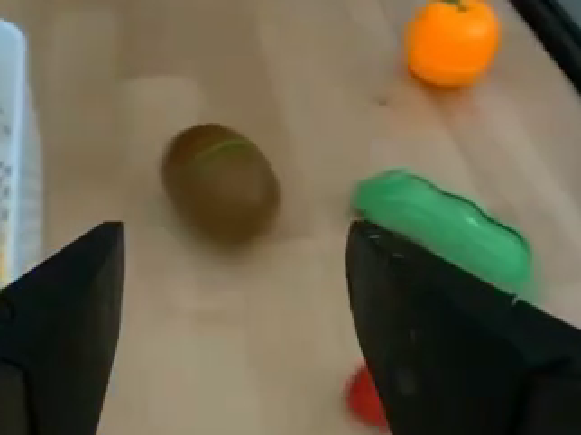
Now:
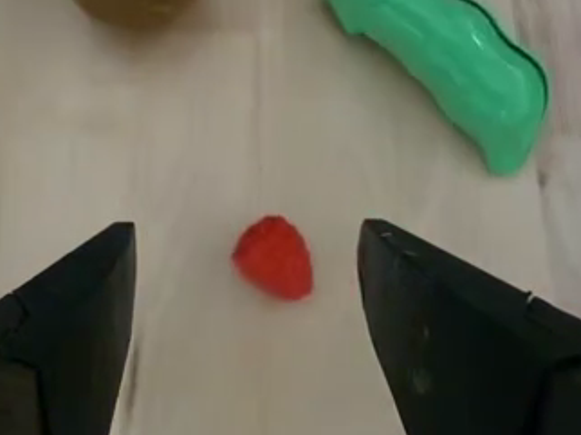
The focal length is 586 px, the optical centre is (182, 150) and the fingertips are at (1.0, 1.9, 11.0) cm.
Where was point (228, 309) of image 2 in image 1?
out of view
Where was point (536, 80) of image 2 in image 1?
[520, 245]
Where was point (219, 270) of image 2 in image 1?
[333, 414]
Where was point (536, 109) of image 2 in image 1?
[525, 264]
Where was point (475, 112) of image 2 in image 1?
[485, 269]
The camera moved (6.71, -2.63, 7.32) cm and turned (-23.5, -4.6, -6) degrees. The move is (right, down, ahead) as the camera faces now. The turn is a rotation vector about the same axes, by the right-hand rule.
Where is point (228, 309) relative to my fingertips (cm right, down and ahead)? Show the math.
Same point in image 1: out of view, so can't triangulate
Depth ~ 19.2 cm
Right of the camera = (x - centre x) * depth / focal length = (228 - 182) * 19.2 / 586 = 1.5 cm
Down from the camera = (y - centre y) * depth / focal length = (309 - 150) * 19.2 / 586 = 5.2 cm
Offset = (right, down, depth) - fingertips = (1.5, 5.2, 19.2) - (1.0, 1.9, 11.0) = (0.5, 3.3, 8.2) cm
Would the fingertips close on that exact spot? no
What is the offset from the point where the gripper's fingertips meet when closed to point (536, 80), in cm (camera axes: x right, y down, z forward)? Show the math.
Same point in image 1: (520, 245)
Lens distortion: small
Without the rotation = (520, 245) rotated by (23.5, 4.6, 6) degrees = (589, 40)
Disparity in x = 589 - 536 = 53 px
Pixels from centre = 589 - 182 = 407 px
Depth = (focal length * move right - pixels from centre * move ahead) / disparity = (586 * 6.71 - 407 * 7.32) / 53 = (3932.06 - 2979.24) / 53 = 952.82 / 53 = 18.0 cm
Right of the camera = (x - centre x) * depth / focal length = (536 - 182) * 18.0 / 586 = 10.9 cm
Down from the camera = (y - centre y) * depth / focal length = (80 - 150) * 18.0 / 586 = -2.2 cm
Offset = (right, down, depth) - fingertips = (10.9, -2.2, 18.0) - (1.0, 1.9, 11.0) = (9.9, -4.1, 7.0) cm
Would the fingertips close on that exact spot? no
